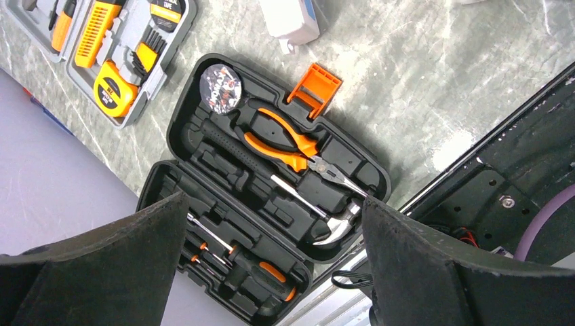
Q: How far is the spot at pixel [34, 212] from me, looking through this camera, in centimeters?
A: approx. 38.3 cm
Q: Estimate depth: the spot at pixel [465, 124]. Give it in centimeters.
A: approx. 27.9 cm
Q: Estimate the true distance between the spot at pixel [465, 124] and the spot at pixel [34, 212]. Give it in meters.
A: approx. 0.526 m
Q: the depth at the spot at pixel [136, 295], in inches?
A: approx. 3.8 in
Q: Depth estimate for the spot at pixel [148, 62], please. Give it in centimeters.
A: approx. 35.6 cm
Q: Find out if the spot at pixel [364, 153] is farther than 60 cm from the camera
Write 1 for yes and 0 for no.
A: 0
